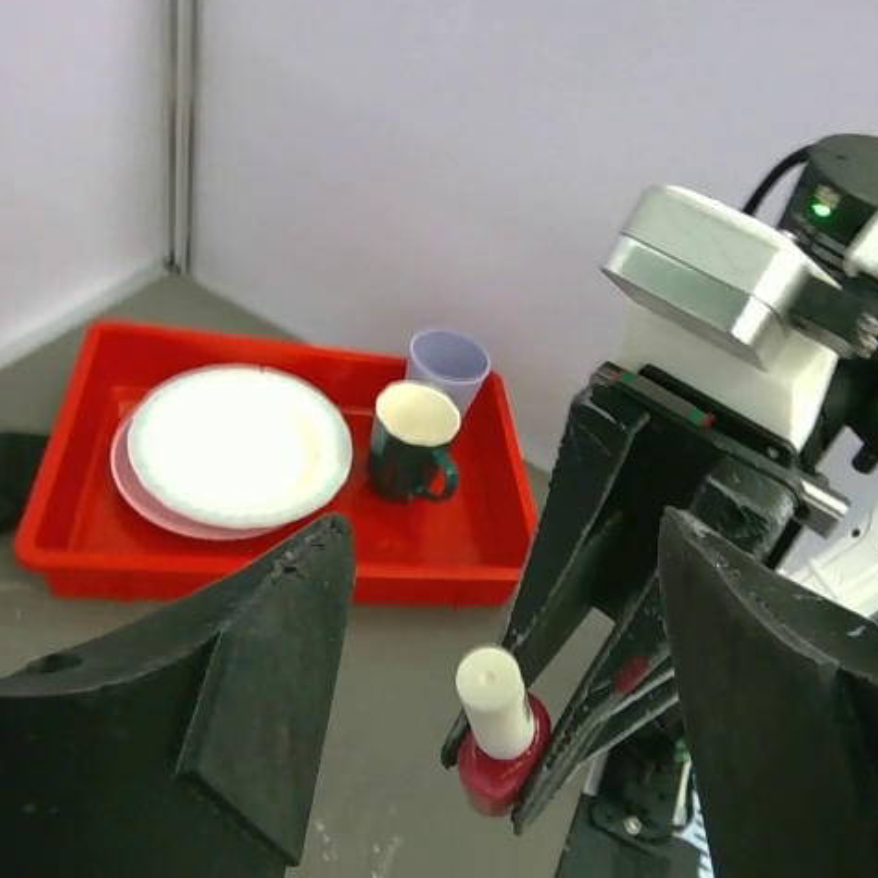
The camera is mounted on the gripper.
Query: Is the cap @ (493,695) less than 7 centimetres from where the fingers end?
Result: yes
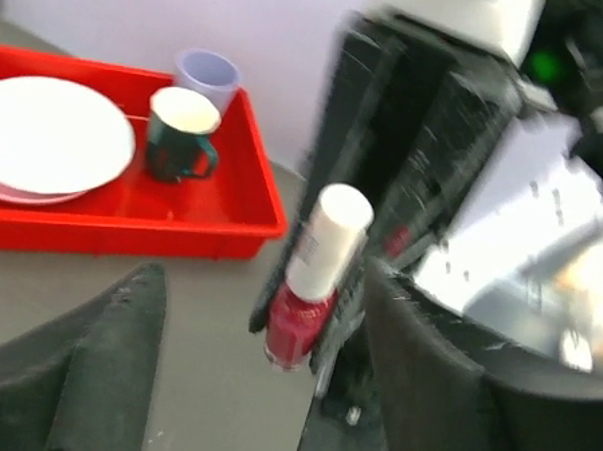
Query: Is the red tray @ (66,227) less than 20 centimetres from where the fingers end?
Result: no
